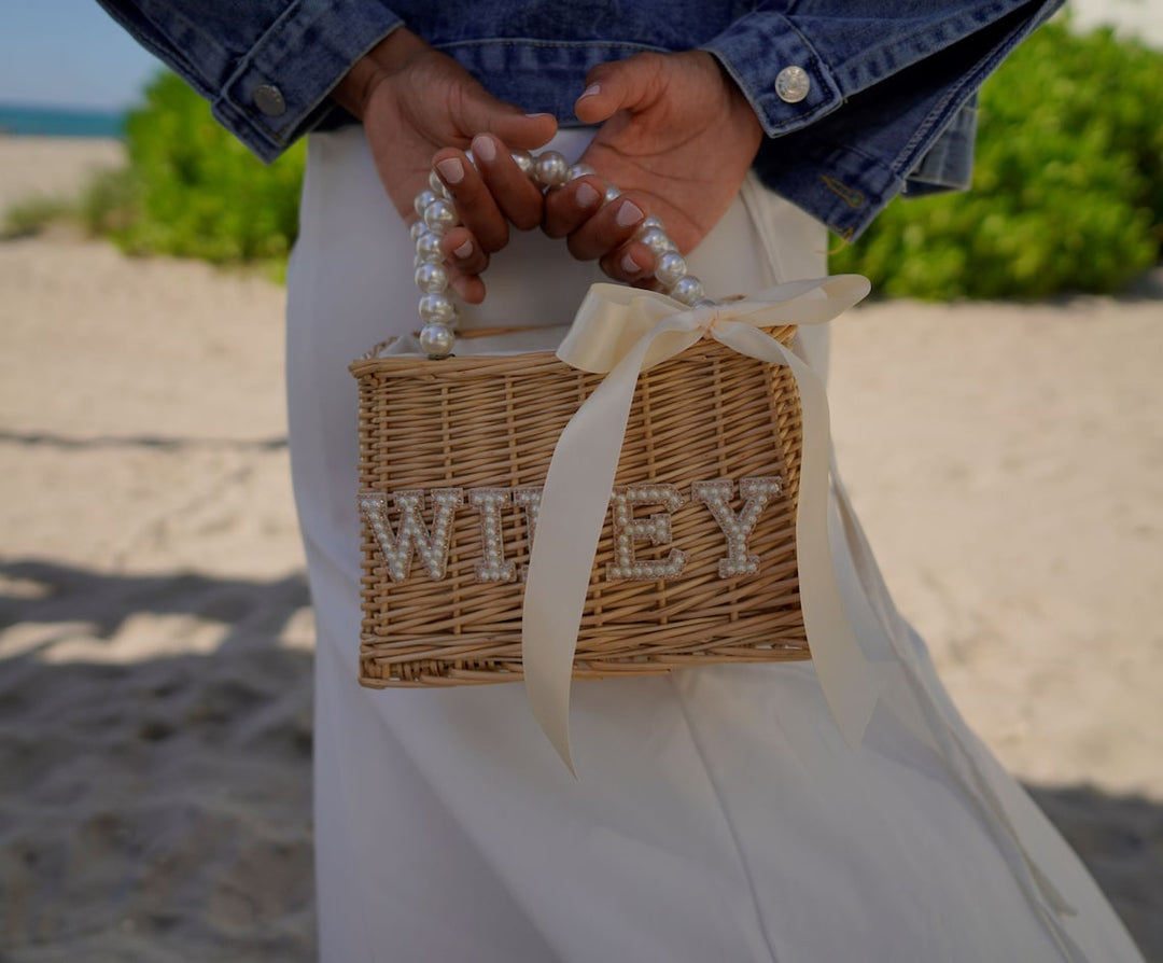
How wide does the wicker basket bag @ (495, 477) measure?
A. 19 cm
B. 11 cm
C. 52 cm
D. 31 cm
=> A.
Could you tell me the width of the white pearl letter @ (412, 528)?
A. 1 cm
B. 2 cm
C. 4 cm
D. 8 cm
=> C.
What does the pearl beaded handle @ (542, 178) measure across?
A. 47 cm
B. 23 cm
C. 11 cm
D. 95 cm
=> C.
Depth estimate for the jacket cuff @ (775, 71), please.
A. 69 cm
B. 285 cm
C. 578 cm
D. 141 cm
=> A.
